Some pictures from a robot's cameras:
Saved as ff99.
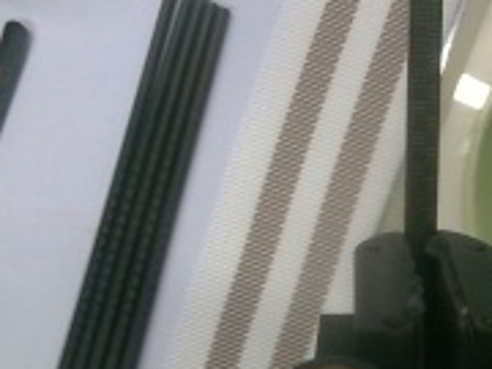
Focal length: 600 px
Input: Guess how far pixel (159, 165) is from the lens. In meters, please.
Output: 0.228 m
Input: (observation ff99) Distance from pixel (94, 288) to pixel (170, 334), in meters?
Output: 0.033 m
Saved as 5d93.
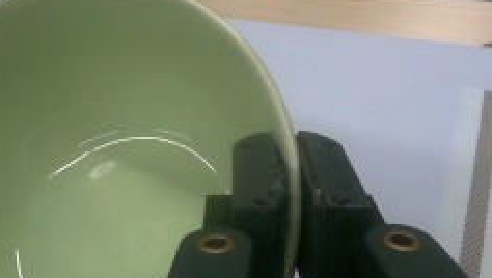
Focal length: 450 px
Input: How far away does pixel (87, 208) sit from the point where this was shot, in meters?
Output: 0.172 m
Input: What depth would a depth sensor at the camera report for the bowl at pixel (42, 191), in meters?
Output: 0.172 m
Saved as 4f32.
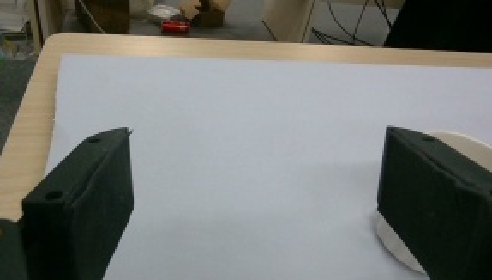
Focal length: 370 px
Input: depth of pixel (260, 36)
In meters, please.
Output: 2.114 m
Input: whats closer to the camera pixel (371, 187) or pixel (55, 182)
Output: Pixel (55, 182)
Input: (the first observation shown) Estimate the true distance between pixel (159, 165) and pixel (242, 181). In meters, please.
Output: 0.030 m
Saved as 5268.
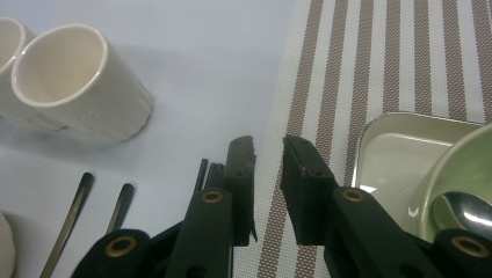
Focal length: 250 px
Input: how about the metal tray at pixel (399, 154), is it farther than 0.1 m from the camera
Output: Yes
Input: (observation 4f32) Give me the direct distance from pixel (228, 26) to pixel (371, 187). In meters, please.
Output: 2.005 m
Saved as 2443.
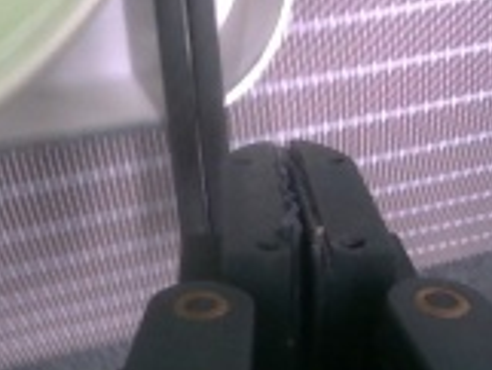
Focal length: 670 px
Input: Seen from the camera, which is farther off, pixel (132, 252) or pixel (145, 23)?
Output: Pixel (132, 252)
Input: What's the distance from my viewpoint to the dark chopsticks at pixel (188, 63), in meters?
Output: 0.136 m
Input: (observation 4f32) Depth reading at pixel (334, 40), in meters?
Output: 2.144 m
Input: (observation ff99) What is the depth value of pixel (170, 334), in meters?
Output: 0.224 m
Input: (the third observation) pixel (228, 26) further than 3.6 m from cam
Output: No
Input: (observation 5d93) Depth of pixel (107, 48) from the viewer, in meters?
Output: 0.152 m
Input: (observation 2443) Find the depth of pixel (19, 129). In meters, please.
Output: 0.135 m
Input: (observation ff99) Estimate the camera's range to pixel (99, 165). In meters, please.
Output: 0.236 m
